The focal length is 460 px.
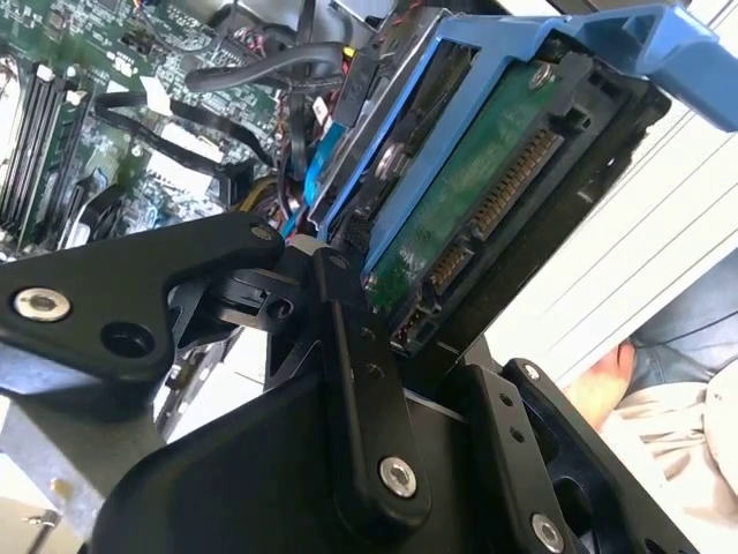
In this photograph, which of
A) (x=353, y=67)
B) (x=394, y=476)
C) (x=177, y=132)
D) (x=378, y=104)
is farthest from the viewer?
(x=177, y=132)

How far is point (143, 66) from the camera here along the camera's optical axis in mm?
312

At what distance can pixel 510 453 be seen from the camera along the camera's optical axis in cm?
8.1

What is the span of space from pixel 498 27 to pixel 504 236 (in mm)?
59

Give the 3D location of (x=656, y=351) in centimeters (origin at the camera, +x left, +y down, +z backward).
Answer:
(-45.3, 11.8, -71.0)

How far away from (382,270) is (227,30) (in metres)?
0.26

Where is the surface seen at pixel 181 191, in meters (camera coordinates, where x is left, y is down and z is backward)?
(0.146, -0.067, -0.356)

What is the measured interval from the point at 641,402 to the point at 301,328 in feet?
2.46

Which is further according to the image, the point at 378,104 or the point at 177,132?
the point at 177,132

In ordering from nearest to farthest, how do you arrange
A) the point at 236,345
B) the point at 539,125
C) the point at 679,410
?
1. the point at 539,125
2. the point at 236,345
3. the point at 679,410

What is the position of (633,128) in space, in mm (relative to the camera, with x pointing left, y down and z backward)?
(-48, -26, -81)

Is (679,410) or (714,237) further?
(679,410)

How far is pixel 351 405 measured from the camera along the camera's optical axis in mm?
72

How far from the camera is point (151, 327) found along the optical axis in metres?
0.07

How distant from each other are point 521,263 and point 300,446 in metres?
0.06

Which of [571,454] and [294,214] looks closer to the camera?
[571,454]

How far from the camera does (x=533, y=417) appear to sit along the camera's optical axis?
109 millimetres

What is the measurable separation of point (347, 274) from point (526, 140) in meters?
0.05

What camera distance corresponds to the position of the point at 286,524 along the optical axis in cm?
5.8

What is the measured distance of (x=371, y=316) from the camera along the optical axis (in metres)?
0.10

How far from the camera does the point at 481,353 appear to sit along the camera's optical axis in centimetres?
11.6

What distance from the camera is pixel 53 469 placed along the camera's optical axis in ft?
0.20

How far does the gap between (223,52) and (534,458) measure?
31.8 cm
